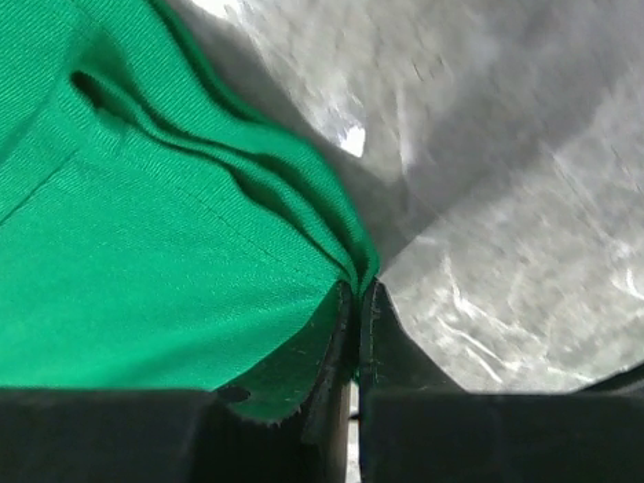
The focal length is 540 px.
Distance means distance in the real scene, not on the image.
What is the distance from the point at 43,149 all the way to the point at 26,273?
53mm

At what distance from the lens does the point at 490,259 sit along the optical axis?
14.8 cm

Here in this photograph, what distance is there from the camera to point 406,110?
0.118m

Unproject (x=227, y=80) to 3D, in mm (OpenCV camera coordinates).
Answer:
(-21, -36, 123)

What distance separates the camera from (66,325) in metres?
0.194

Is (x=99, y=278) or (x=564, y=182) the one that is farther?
(x=99, y=278)

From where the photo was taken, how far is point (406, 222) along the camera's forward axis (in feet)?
0.472

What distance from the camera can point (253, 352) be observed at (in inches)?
7.19

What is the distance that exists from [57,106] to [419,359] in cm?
10.3

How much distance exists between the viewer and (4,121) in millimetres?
139

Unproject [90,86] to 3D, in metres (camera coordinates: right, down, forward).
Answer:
(-0.053, -0.036, 0.129)

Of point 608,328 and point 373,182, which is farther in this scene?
point 608,328

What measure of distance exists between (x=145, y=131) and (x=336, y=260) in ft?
0.191

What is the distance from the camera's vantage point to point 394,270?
0.526 feet

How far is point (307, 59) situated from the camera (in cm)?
11.4

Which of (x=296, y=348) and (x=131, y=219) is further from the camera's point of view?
(x=131, y=219)

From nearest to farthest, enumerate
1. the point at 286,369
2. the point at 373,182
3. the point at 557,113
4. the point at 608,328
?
1. the point at 286,369
2. the point at 557,113
3. the point at 373,182
4. the point at 608,328

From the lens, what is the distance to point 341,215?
141mm

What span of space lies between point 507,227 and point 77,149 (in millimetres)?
110

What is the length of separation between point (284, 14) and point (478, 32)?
0.126 ft

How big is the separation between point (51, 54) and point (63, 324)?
0.335 feet

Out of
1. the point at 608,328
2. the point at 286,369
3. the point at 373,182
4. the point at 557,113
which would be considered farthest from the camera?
the point at 608,328

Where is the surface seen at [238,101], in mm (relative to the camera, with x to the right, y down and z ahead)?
(-19, -32, 125)
